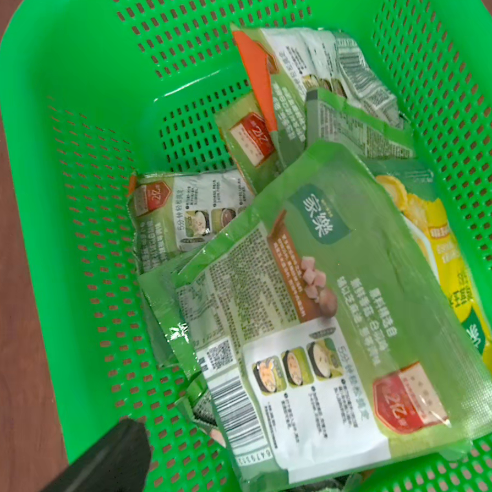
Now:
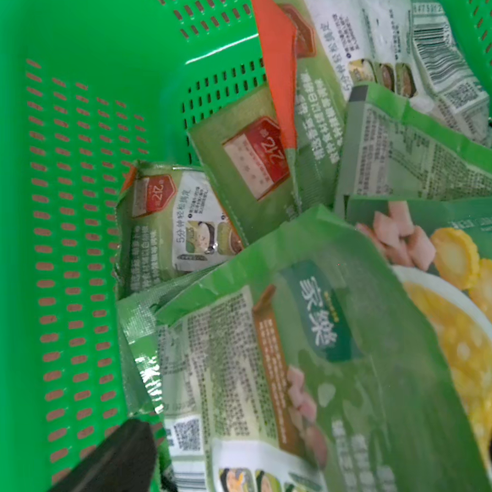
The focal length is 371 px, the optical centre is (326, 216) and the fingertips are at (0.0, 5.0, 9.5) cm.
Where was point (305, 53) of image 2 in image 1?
[273, 71]
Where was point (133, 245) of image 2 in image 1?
[141, 237]
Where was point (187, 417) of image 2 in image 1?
[217, 342]
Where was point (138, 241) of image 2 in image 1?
[144, 234]
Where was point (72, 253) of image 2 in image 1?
[99, 241]
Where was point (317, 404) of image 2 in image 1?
[326, 273]
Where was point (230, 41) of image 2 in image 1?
[197, 77]
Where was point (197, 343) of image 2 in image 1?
[220, 282]
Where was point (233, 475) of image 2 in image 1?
[264, 365]
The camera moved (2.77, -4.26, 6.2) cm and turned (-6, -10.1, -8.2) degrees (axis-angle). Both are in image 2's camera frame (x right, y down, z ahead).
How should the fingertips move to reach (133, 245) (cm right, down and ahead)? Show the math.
In image 1: (141, 237)
Lens distortion: small
With the camera's turn undone = (141, 237) rotated by (6, 10.1, 8.2) degrees = (218, 178)
Parallax in x = 218 - 133 = 85 px
Pixels from centre = 218 - 326 = -108 px
Depth = (focal length * move right - pixels from centre * move ahead) / parallax = (371 * 2.77 - (-108) * 6.2) / 85 = (1027.67 - (-669.6)) / 85 = 1697.27 / 85 = 20.0 cm
Right of the camera = (x - centre x) * depth / focal length = (133 - 326) * 20.0 / 371 = -10.4 cm
Down from the camera = (y - centre y) * depth / focal length = (245 - 216) * 20.0 / 371 = 1.6 cm
From the fingertips = (right, down, depth) - fingertips = (-10.4, 1.6, 20.0) - (0.0, 5.0, 9.5) = (-10.4, -3.4, 10.5) cm
Between the fingers? no
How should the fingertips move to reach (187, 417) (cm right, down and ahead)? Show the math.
In image 1: (217, 342)
Lens distortion: small
With the camera's turn undone = (217, 342) rotated by (6, 10.1, 8.2) degrees = (274, 285)
Parallax in y = 285 - 417 = -132 px
Pixels from centre = 285 - 216 = 69 px
Depth = (focal length * move down - pixels from centre * move ahead) / parallax = (371 * (-4.26) - 69 * 6.2) / (-132) = (-1580.46 - 427.8) / (-132) = -2008.26 / (-132) = 15.2 cm
Right of the camera ≈ -5.7 cm
Down from the camera ≈ 7.7 cm
From the fingertips = (right, down, depth) - fingertips = (-5.7, 7.7, 15.2) - (0.0, 5.0, 9.5) = (-5.7, 2.7, 5.7) cm
Between the fingers? no
